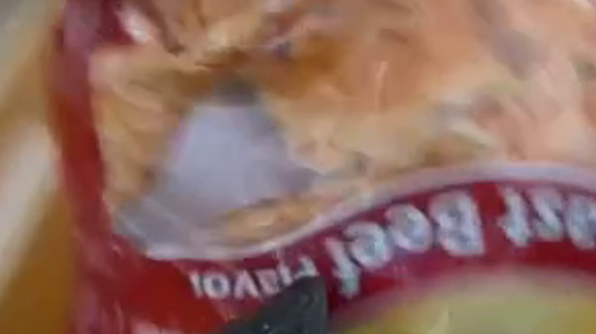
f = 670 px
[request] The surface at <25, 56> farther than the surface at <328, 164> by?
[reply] 0.041 m
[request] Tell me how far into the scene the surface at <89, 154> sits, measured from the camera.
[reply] 0.123 m
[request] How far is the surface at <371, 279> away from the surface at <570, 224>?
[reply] 0.035 m
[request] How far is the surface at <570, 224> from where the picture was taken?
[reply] 0.105 m
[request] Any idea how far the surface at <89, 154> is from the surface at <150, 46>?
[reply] 0.022 m
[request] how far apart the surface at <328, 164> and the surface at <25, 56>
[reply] 0.077 m
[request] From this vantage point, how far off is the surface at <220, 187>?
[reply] 0.117 m
